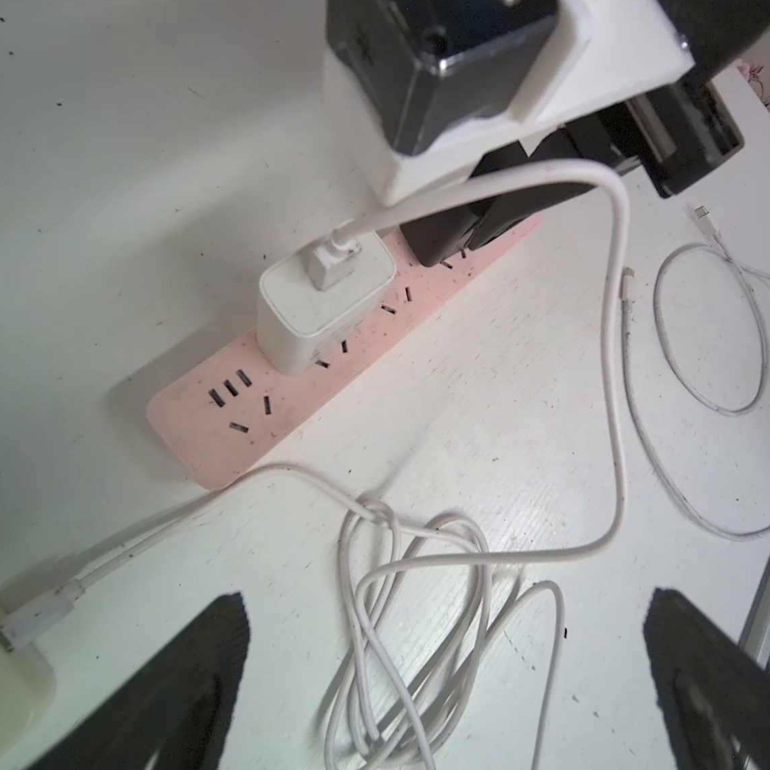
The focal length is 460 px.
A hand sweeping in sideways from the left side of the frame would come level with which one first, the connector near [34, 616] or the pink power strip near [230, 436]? the connector
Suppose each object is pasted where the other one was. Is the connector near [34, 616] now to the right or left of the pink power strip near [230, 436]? right
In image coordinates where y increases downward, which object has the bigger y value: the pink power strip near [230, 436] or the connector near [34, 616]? the connector
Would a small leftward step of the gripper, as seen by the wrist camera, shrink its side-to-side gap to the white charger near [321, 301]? yes
